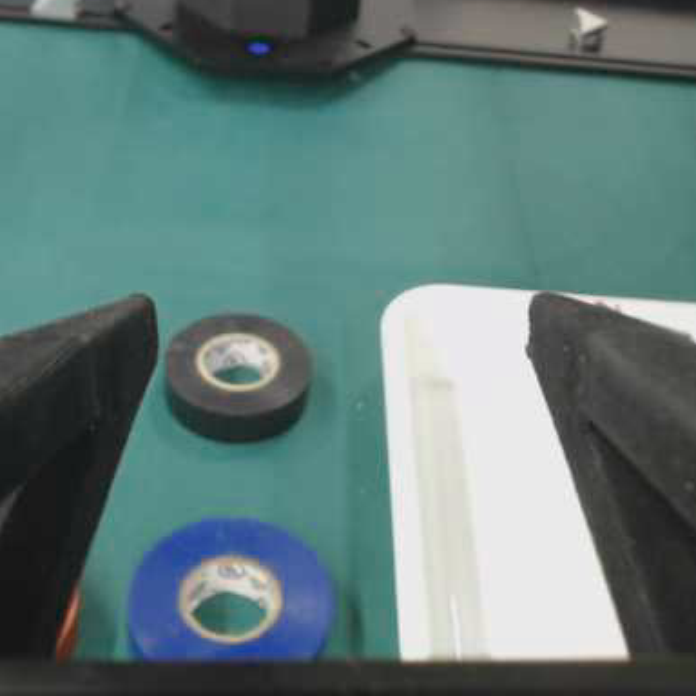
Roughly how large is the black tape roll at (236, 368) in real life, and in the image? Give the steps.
Physical size ≈ 6.2 cm
Opposite edges: (167, 378), (310, 378)
Size in the image = 310 − 167 = 143 px
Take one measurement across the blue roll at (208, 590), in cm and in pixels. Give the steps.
Physical size ≈ 7.2 cm
Opposite edges: (131, 590), (332, 590)
Size in the image = 332 − 131 = 201 px
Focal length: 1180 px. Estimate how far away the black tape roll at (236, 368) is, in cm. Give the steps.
Depth = focal length × physical size ÷ size in the image = 1180 × 6.2 ÷ 143 = 51.2 cm
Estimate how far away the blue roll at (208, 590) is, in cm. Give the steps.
Depth = focal length × physical size ÷ size in the image = 1180 × 7.2 ÷ 201 = 42.3 cm
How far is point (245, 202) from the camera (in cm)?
64.7
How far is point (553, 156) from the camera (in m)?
0.73
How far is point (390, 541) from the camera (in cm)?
47.5
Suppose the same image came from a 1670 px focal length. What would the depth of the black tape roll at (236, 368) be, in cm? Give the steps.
Depth = focal length × physical size ÷ size in the image = 1670 × 6.2 ÷ 143 = 72.4 cm
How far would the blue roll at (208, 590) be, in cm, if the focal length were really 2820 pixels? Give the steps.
Depth = focal length × physical size ÷ size in the image = 2820 × 7.2 ÷ 201 = 101.0 cm
